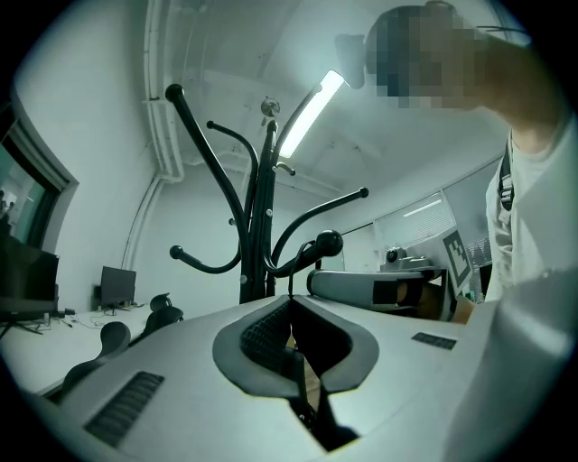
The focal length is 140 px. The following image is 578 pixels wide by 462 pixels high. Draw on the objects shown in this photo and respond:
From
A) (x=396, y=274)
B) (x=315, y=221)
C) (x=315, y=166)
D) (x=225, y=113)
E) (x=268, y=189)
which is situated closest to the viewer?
(x=396, y=274)

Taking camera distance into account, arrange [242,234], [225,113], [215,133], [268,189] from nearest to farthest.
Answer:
[242,234]
[268,189]
[225,113]
[215,133]

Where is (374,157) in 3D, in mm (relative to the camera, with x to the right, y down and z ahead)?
(1812, -1554, 2452)

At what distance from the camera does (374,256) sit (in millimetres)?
2455

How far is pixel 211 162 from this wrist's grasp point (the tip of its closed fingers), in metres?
0.167

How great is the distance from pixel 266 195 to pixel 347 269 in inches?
127.19

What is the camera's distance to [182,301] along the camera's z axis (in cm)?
156.7

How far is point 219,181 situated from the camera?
151 millimetres

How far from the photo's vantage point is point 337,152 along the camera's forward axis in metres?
2.466

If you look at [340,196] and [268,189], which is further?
[340,196]

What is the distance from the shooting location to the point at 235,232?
7.459 feet

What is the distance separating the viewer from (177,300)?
60.32 inches

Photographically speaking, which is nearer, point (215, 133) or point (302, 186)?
point (215, 133)

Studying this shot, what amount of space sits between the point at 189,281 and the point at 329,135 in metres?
3.358

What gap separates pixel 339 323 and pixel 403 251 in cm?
14.7

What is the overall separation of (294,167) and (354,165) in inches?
53.53

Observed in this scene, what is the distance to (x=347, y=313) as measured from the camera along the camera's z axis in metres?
0.071

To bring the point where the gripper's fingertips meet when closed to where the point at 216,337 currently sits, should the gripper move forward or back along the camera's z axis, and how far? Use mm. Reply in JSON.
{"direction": "back", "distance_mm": 63}

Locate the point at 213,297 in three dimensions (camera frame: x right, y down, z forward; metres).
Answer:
(-1.165, 1.038, 1.802)

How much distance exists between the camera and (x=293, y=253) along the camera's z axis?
9.018ft

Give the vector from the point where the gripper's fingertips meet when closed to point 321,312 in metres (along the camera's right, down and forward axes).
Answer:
(0.012, -0.002, -0.035)

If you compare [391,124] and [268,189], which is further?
[391,124]

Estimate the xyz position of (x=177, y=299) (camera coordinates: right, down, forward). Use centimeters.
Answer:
(-165.4, 102.7, 154.2)

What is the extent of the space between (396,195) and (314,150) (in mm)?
1799

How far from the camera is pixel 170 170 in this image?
5.420ft

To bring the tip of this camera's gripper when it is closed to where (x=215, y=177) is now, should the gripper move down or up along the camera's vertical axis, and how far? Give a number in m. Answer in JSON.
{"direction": "up", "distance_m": 0.117}

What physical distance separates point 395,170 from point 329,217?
1907mm
